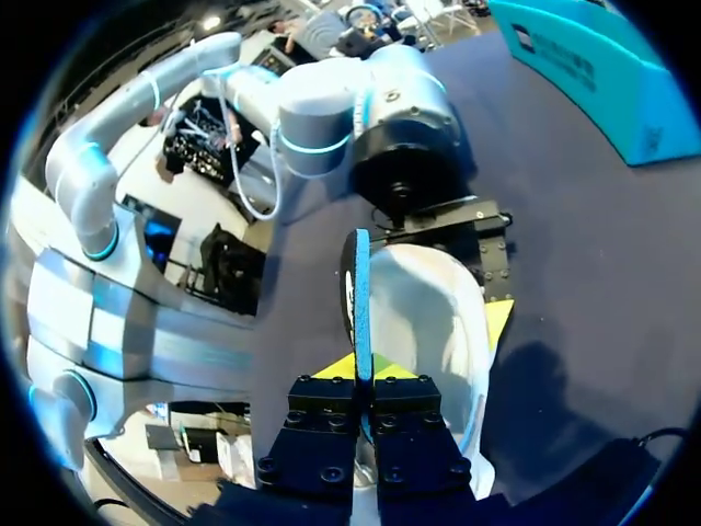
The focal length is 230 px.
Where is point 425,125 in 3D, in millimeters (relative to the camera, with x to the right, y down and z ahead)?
(39, -93, 125)

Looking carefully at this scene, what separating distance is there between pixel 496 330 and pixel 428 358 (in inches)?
1.98

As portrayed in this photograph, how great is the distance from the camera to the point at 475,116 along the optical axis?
258 millimetres

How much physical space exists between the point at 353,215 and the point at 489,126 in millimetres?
243

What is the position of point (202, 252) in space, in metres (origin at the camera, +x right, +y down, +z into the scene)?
(-1.548, -0.160, 1.785)

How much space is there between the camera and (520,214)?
189 mm

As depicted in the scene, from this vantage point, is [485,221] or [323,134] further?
[323,134]

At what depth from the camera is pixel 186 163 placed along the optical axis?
1058 mm

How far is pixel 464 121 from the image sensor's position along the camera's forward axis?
268 mm

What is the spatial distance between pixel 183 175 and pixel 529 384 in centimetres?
341.3

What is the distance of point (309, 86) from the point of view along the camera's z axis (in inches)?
7.54

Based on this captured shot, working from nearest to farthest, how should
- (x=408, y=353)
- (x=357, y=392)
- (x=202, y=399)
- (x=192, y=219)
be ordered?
(x=357, y=392)
(x=408, y=353)
(x=202, y=399)
(x=192, y=219)

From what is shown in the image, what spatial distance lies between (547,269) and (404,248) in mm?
150

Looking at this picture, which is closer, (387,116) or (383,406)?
(383,406)

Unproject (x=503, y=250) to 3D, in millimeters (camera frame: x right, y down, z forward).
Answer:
(97, -14, 143)

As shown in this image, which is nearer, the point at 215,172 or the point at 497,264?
the point at 497,264

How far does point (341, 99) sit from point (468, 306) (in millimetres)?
242

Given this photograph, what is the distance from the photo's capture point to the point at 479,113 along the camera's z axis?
0.256 metres

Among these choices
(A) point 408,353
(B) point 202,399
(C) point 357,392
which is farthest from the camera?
(B) point 202,399

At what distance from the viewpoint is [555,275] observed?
15.2 centimetres

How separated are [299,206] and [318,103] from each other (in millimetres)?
277

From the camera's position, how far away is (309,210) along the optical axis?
42.6 centimetres

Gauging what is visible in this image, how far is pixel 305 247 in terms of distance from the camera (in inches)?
15.42
